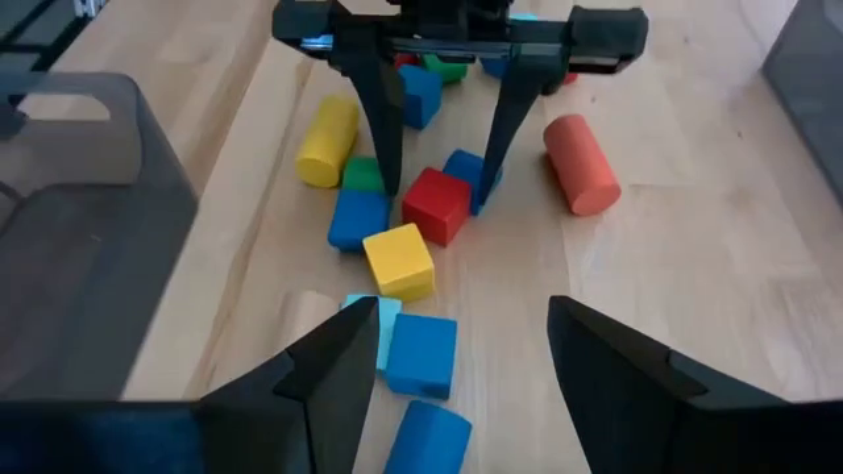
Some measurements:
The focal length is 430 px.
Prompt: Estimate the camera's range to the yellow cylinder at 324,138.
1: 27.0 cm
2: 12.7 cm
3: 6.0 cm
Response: 1: 27.0 cm

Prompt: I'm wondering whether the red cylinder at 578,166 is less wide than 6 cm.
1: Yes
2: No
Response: 1: Yes

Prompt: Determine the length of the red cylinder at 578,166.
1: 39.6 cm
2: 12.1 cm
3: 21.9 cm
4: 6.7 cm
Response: 4: 6.7 cm

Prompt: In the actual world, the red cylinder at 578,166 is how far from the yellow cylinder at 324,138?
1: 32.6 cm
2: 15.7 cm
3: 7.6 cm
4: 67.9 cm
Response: 2: 15.7 cm

